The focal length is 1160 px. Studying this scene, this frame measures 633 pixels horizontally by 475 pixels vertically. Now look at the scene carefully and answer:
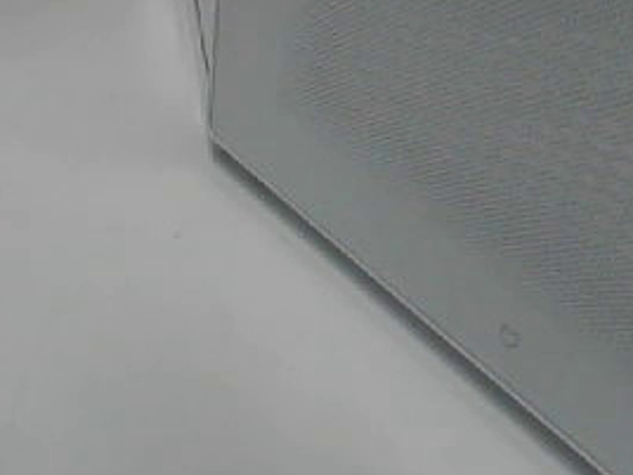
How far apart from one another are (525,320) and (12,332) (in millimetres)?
198

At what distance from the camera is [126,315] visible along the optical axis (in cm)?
47.2

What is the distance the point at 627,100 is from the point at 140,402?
0.669 ft

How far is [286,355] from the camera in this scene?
46.7cm

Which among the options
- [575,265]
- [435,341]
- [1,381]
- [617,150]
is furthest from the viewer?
[435,341]

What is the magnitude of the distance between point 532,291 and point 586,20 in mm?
105

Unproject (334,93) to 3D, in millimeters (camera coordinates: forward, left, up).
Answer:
(460, -6, 56)

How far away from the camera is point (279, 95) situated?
0.488 m

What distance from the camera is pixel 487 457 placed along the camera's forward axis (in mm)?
442

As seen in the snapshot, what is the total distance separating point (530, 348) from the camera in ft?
1.437

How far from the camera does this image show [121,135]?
55.2 centimetres

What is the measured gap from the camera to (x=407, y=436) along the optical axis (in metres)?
0.445

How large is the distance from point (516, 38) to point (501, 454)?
6.15 inches

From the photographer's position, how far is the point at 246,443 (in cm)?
43.4

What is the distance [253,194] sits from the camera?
532 mm

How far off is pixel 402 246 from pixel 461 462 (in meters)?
0.087

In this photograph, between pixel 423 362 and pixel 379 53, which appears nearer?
pixel 379 53

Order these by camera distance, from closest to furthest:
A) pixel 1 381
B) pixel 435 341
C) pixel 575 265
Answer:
pixel 575 265, pixel 1 381, pixel 435 341

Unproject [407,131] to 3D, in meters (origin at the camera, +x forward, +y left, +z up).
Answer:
(0.437, -0.032, 0.039)

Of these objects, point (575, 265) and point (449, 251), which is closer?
point (575, 265)

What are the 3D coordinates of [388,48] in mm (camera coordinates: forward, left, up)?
(426, -25, 67)

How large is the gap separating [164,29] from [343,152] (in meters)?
0.186

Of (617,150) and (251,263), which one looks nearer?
(617,150)
